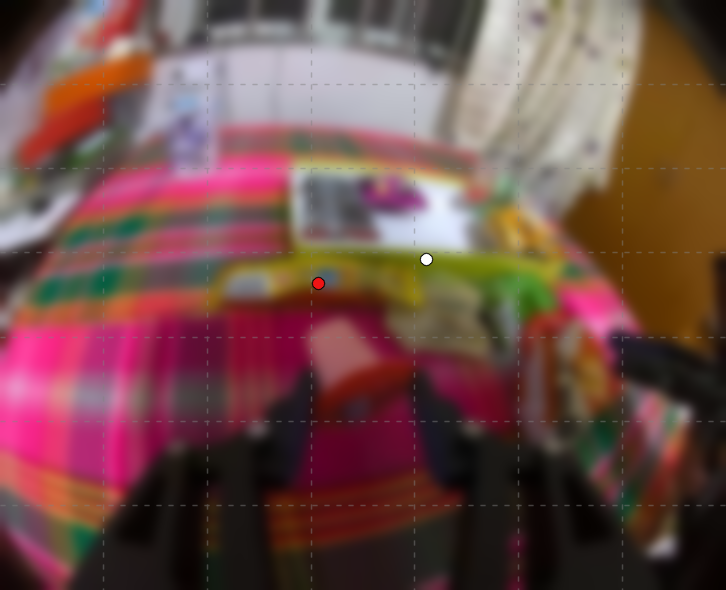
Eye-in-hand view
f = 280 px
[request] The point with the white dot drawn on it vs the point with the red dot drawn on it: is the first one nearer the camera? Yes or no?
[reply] no
